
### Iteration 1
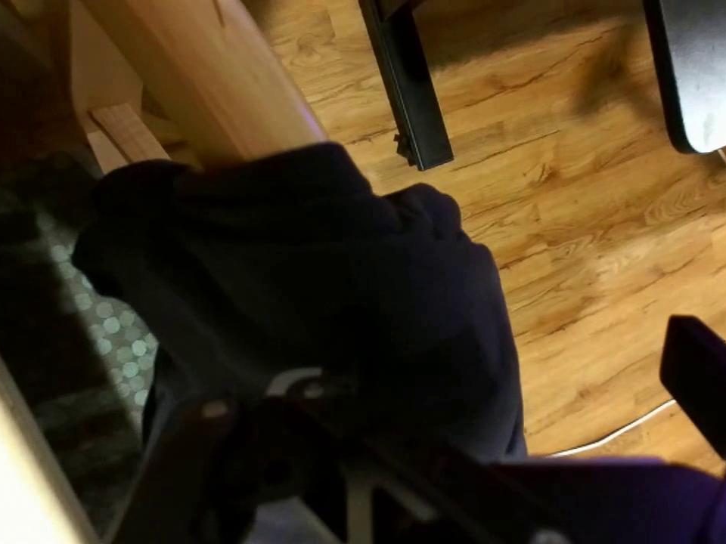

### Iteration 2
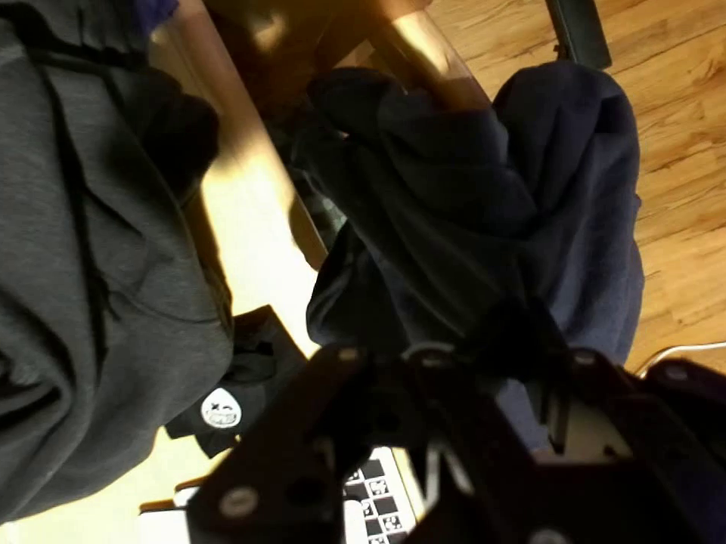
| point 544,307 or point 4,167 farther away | point 4,167 |
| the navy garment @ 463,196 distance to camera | 17.2 cm |
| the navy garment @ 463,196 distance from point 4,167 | 19.8 cm |
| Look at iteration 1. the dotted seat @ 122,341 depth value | 52.5 cm |
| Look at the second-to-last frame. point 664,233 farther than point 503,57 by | 18.0 cm |
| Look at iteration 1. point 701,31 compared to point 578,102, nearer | point 701,31 |
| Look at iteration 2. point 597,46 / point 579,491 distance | 113.1 cm |
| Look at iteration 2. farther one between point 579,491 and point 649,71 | point 649,71 |
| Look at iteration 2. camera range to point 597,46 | 102.9 cm |
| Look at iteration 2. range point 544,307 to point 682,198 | 121.6 cm |
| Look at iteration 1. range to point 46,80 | 86.4 cm |
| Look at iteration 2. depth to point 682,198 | 116.7 cm |
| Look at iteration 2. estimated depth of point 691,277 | 122.8 cm |
